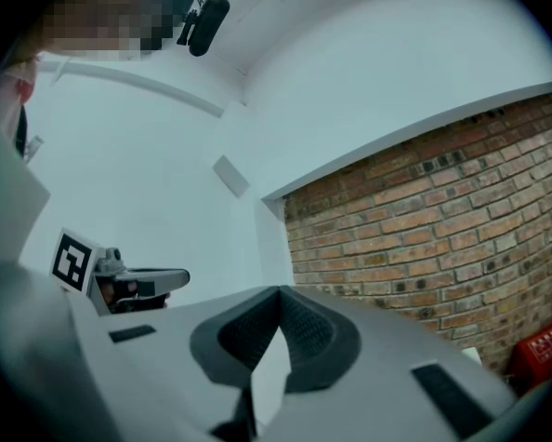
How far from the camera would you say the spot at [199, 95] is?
707mm
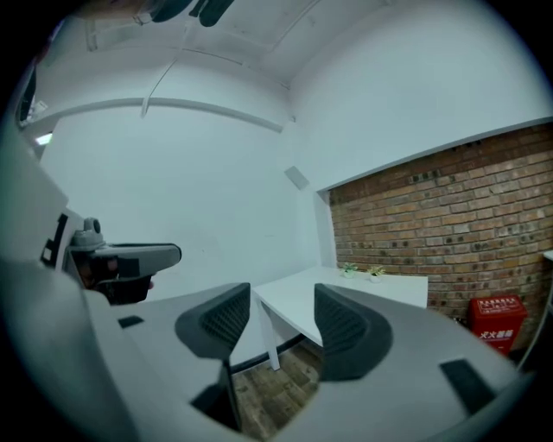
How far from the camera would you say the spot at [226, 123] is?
916mm
